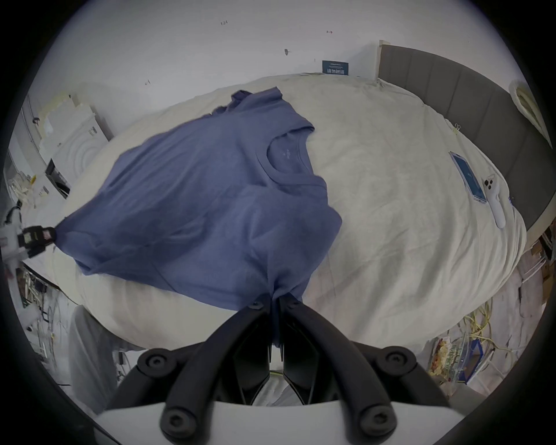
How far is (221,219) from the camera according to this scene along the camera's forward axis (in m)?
0.20

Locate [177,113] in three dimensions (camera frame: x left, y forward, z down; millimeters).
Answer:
(474, 564, -514)

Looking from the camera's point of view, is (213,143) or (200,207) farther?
(213,143)

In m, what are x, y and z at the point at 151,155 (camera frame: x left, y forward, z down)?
(0.340, 0.333, -0.182)

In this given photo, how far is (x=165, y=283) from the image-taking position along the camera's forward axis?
0.17 metres

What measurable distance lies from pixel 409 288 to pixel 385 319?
0.05m

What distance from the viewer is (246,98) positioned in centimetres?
40.7

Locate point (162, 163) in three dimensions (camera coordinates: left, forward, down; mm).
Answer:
(261, 297, -134)

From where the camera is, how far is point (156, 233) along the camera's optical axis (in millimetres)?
202

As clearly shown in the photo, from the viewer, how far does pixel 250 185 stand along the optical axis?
0.724ft

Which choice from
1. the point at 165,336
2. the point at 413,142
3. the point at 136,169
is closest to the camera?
the point at 165,336

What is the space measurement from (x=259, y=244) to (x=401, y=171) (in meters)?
0.26

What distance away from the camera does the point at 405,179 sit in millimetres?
211

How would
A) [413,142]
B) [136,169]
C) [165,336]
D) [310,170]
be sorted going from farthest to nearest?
[136,169]
[413,142]
[310,170]
[165,336]

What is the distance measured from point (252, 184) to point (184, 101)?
106.4 centimetres

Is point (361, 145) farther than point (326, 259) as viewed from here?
Yes

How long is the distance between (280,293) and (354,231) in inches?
4.77

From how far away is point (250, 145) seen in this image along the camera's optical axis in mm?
275

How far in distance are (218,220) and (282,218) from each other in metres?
0.08

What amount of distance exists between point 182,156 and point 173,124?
1.044 feet

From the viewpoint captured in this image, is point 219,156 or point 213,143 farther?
point 213,143

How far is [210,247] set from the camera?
180 mm

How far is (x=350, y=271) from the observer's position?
15.7cm
